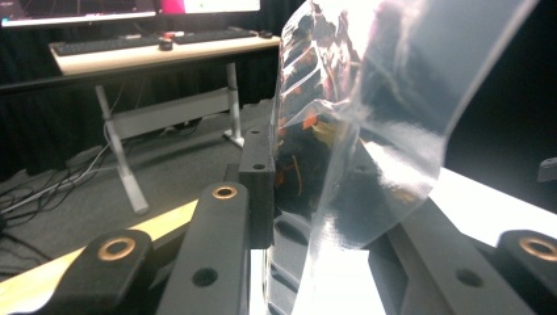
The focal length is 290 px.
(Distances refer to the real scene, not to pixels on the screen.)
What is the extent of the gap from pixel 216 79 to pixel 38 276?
1900mm

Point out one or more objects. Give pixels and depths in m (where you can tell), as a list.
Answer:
- keyboard (132, 42): 1.339 m
- bag (367, 131)

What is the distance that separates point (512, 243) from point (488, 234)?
460mm

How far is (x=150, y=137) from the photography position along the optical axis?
2.130 meters

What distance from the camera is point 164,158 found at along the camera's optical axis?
1898 mm

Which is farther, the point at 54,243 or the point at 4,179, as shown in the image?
the point at 4,179

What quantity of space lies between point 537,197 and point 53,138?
2236 millimetres

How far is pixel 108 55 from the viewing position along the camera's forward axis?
1144 millimetres

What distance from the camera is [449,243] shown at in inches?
2.37

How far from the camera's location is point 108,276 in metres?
0.053

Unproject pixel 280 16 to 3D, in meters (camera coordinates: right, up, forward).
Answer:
(0.016, 1.145, 2.298)

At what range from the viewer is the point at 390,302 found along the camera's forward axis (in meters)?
0.071

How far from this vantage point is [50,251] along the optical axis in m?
1.246

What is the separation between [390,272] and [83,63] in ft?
4.146

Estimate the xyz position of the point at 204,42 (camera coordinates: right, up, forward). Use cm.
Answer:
(-36.0, 55.9, 137.9)

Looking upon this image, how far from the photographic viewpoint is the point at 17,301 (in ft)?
1.130

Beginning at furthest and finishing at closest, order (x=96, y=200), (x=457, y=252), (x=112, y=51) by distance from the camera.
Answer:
(x=96, y=200) → (x=112, y=51) → (x=457, y=252)

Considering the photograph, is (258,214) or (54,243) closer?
(258,214)
